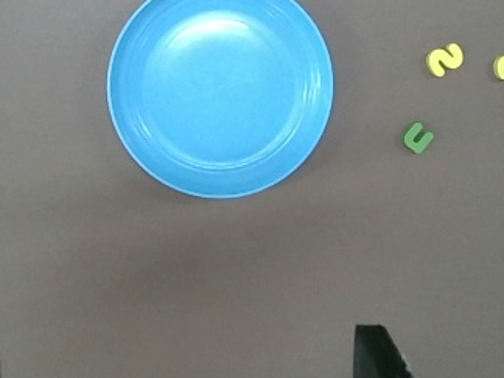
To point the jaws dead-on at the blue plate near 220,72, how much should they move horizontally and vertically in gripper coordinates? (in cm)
Right 1.3 centimeters and up 6.3 centimeters.

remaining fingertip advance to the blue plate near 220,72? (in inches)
15.2 inches.

